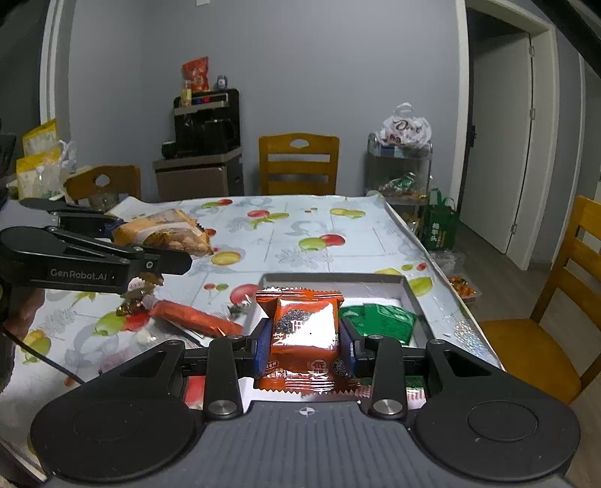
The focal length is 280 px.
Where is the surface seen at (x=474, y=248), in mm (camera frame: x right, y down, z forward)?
(1488, -63, 2181)

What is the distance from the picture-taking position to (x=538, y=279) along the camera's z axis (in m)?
1.691

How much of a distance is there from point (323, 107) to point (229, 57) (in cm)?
64.5

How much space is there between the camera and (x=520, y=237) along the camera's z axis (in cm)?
188.8

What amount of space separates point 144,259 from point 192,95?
1.566 m

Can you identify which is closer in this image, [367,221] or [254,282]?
[254,282]

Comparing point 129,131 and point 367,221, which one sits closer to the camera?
point 367,221

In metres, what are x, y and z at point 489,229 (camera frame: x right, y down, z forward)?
(1.746, -0.244, 2.264)

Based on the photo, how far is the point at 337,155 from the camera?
54.31 inches

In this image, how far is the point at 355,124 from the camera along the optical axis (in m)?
1.450

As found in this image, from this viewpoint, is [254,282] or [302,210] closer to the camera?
[254,282]

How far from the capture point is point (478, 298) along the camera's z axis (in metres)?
1.558

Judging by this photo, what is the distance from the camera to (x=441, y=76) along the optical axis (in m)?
1.270

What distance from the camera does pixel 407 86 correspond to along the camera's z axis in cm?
132.2

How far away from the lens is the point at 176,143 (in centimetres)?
132.6

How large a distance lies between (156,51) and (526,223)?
3019mm

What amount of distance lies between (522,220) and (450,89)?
4.258ft

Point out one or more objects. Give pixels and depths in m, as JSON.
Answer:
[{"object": "fruit-print table", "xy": [286, 233], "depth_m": 0.580}, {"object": "green packet", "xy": [376, 323], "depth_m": 0.227}, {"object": "orange stick pack", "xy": [188, 317], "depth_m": 0.309}, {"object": "orange packet", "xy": [302, 334], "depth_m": 0.135}, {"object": "grey tray", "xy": [408, 291], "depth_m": 0.342}]
